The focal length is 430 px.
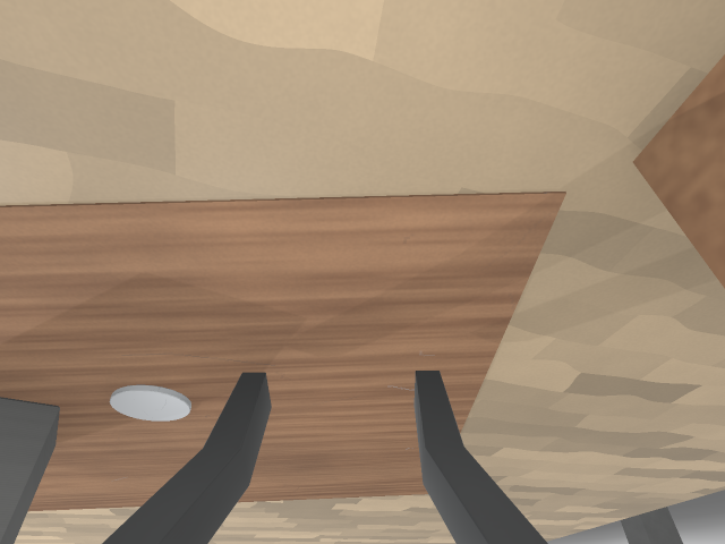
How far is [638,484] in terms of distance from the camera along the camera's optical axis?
0.805 feet

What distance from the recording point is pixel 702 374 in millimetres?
138

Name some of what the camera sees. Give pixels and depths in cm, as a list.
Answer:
- coin (151, 402): 13.6 cm

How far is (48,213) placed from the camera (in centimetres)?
7.9

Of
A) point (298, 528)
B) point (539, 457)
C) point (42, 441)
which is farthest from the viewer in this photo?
point (298, 528)

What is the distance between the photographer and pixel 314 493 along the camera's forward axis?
23.4cm

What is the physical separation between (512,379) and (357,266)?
7.5cm

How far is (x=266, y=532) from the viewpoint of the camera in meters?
0.314

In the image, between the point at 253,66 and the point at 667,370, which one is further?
the point at 667,370

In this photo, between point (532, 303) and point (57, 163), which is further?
point (532, 303)

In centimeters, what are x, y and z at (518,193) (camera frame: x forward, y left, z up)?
(7.8, -2.9, 1.4)

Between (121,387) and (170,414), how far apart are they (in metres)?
0.019

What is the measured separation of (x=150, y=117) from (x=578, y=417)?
171 millimetres

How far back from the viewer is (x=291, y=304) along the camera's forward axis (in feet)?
0.334

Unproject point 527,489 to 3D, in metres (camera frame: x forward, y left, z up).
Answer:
(0.245, -0.095, -0.124)

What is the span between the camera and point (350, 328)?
11.0 centimetres

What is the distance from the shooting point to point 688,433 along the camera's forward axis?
181mm

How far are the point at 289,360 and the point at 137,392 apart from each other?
0.049 m
